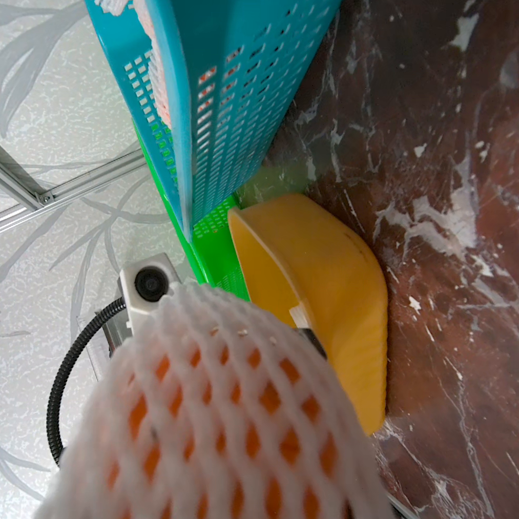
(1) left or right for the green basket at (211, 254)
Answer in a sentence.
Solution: From the hand's current position, the green basket is to the left.
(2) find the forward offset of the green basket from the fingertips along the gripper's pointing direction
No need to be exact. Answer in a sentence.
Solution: Counting only the direction the gripper points, the green basket is ahead of the jaw tips by 0.42 m.
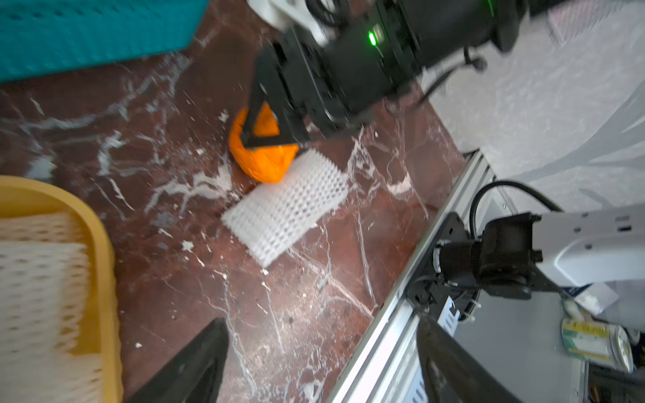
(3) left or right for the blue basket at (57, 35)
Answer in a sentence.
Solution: From the hand's current position, the blue basket is to the left.
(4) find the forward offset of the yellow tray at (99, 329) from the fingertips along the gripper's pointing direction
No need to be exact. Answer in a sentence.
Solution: Counting only the direction the gripper points, the yellow tray is ahead of the jaw tips by 0.03 m.
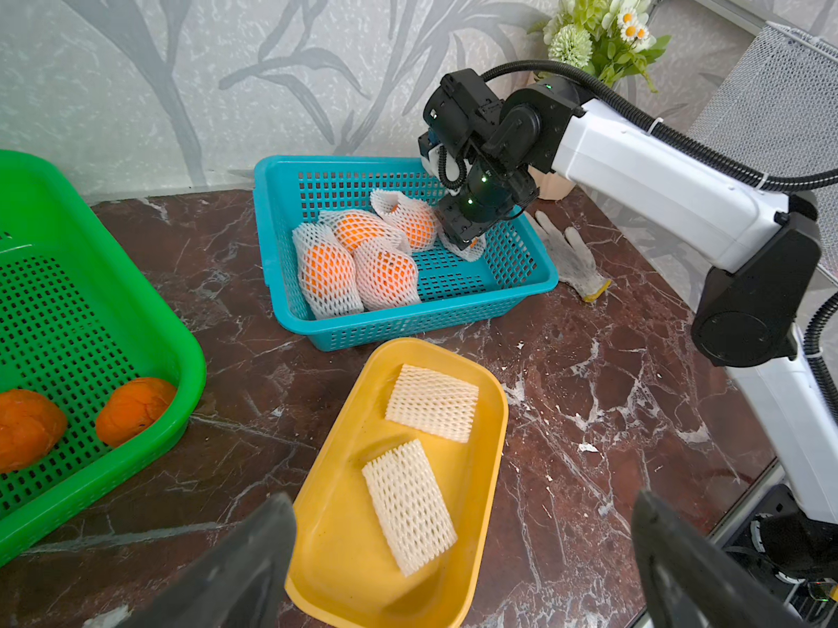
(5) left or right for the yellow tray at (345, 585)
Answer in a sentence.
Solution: From the hand's current position, the yellow tray is to the left.
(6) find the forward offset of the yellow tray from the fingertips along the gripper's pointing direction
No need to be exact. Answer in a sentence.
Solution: Counting only the direction the gripper points, the yellow tray is ahead of the jaw tips by 0.12 m.
